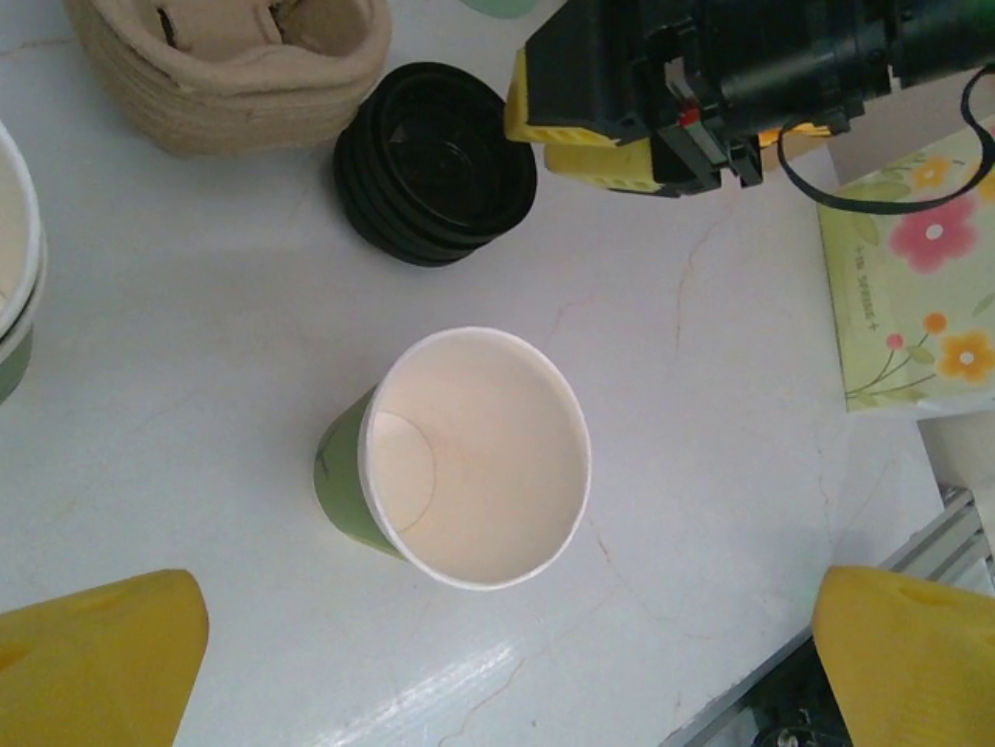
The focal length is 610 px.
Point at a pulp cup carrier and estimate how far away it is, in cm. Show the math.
Location: (235, 70)
Edge pixels: (98, 77), (380, 77)
Size in the image = 380 - 98 = 282 px
True size ~ 10.3 cm
Distance from the camera = focal length * true size / size in the image = 610 * 10.3 / 282 = 22.3 cm
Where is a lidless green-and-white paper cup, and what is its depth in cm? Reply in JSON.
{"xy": [474, 455], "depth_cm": 28.3}
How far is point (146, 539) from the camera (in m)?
0.242
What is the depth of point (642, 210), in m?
0.446
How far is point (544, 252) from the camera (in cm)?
38.6
